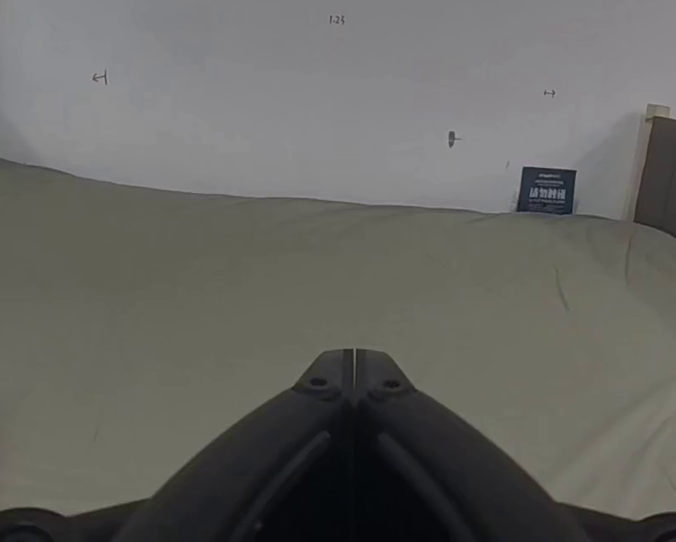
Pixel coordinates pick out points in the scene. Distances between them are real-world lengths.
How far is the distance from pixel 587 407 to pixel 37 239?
90.0cm

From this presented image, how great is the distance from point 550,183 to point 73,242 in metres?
1.223

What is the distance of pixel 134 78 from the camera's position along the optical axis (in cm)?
114.0

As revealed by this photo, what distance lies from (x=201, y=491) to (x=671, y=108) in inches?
64.50

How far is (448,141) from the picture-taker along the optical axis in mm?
1229

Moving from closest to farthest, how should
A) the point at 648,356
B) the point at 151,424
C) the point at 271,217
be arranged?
the point at 151,424 → the point at 648,356 → the point at 271,217

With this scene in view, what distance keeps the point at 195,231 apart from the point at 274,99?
0.457 meters

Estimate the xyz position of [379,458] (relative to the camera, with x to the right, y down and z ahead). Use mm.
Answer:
(7, 35, 85)

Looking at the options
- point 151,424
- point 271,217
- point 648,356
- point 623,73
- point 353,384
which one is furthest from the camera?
point 623,73

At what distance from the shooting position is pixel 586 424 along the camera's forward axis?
1.619 ft

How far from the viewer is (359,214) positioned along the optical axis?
3.669 ft

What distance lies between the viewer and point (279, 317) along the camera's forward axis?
2.224ft

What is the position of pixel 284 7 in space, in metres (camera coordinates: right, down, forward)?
(-0.144, -0.657, 1.072)

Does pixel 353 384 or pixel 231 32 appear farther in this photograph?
pixel 231 32

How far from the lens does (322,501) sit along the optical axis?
0.291 feet

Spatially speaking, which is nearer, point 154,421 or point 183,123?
point 154,421

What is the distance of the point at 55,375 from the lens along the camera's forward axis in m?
0.486

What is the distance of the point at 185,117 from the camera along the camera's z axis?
3.891ft

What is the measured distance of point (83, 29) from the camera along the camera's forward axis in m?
1.078

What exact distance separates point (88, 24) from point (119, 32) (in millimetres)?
104

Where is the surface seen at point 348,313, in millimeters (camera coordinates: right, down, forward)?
(14, 63, 700)

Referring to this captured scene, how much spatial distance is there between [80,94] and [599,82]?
1.498 metres

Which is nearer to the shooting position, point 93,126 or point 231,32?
point 231,32
